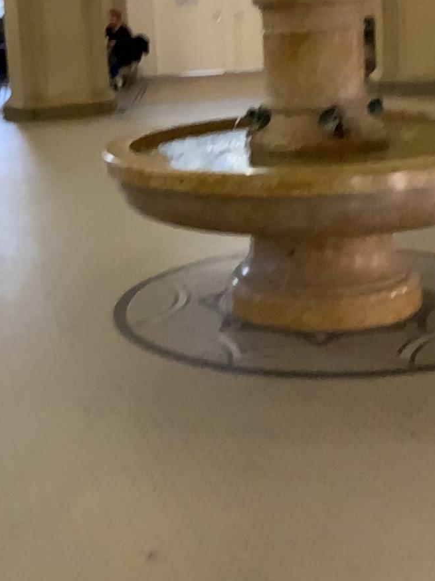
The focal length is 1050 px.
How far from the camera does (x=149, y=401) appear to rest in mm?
3979

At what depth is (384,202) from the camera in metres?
3.98

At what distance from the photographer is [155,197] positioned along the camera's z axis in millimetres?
4287

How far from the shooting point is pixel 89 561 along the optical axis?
9.57ft

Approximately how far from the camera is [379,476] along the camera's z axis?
3346 mm

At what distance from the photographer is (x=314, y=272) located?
470cm

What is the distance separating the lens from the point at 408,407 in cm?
387
